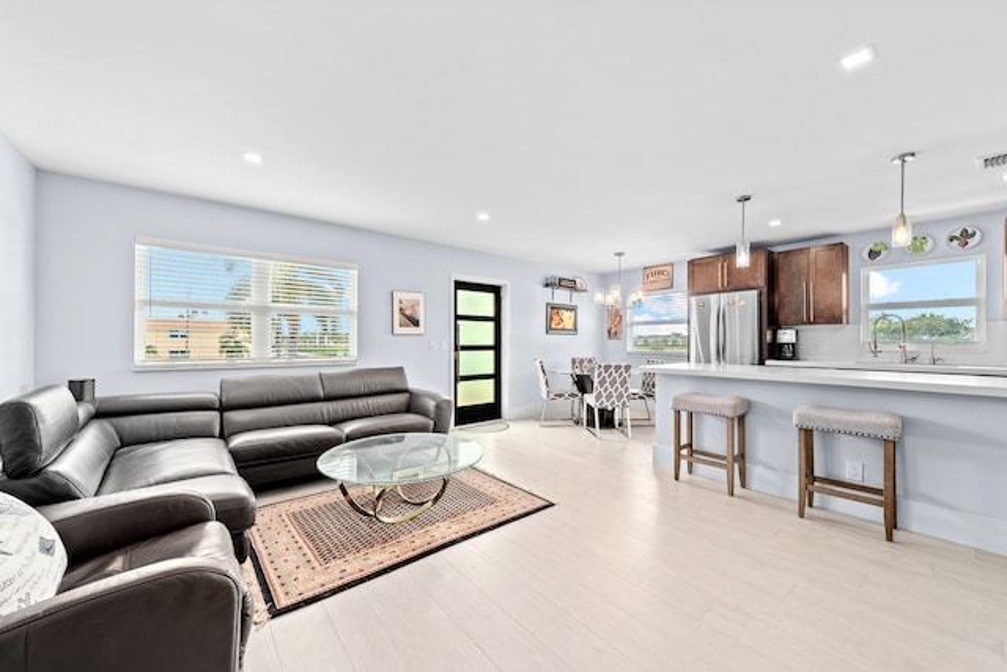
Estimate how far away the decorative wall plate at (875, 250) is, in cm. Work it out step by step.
Opposite edges: (863, 259), (888, 244)
Real span ≈ 33.3 cm
Span in pixels = √((888 − 863)² + (259 − 244)²) = 29 px
Focal length ≈ 410 px
Depth = focal length × real span / span in pixels = 410 × 33.3 / 29 = 470.8 cm
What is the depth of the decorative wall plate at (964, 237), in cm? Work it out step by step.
Opposite edges: (947, 242), (981, 232)
Real span ≈ 35.7 cm
Span in pixels = √((981 − 947)² + (242 − 232)²) = 35 px
Depth = focal length × real span / span in pixels = 410 × 35.7 / 35 = 418.2 cm
